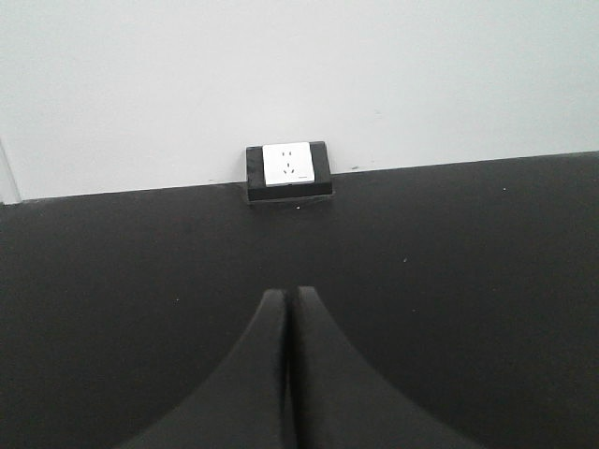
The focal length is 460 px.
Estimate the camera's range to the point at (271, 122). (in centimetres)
81.9 cm
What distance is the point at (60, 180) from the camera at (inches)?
33.0 in
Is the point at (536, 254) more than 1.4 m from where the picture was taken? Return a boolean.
False
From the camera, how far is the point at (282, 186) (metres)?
0.776 m
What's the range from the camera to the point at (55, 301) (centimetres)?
56.9 cm
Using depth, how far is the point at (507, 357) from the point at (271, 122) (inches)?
21.1 in
